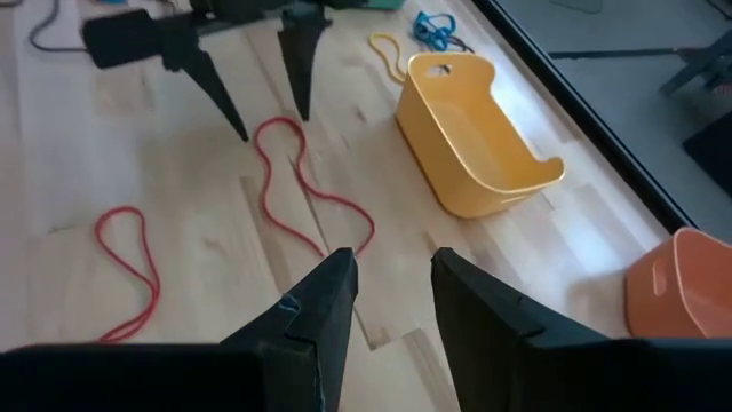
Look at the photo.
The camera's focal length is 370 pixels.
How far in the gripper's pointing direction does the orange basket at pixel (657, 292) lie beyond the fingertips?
15.2 centimetres
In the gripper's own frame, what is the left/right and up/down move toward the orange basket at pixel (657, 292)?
Right 22.0 centimetres, then down 11.3 centimetres
